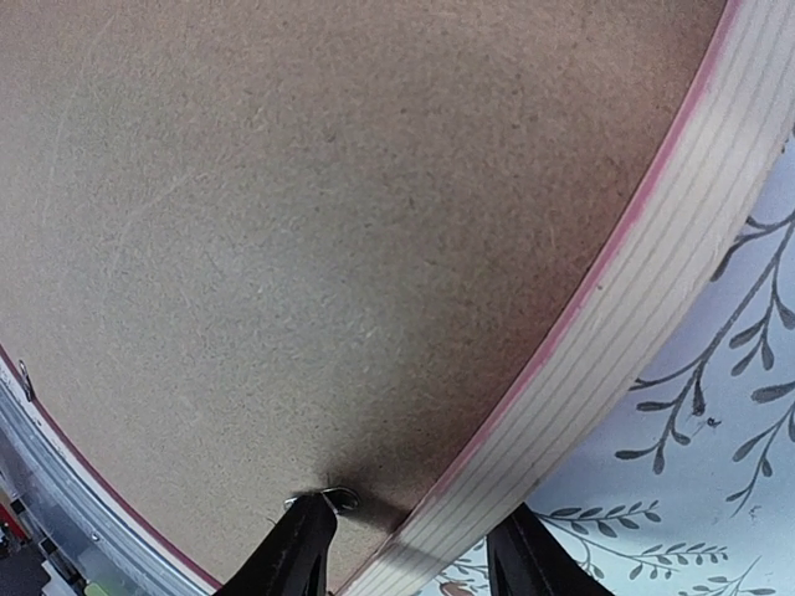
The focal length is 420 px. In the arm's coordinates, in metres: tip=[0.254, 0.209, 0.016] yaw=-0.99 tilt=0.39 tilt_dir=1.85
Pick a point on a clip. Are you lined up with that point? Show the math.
Clip: at (348, 499)
Spot straight below the gripper: (405, 512)
Error right in the image ≈ -0.015 m
Error up in the image ≈ -0.001 m
Image right, in the arm's axes = (cos(yaw), sin(yaw)) = (cos(-0.99), sin(-0.99)) = (0.549, -0.836)
Image up, in the arm's axes = (-sin(yaw), cos(yaw)) = (0.836, 0.549)
Move = error right · image right + error up · image up = -0.015 · (0.549, -0.836) + (-0.001) · (0.836, 0.549) = (-0.009, 0.012) m
Goal = tip + move = (0.254, 0.209) + (-0.009, 0.012) = (0.245, 0.221) m
Length of the move = √((-0.009)² + 0.012²) = 0.015 m
Lined up (within 0.02 m)? 0.015 < 0.02, so yes
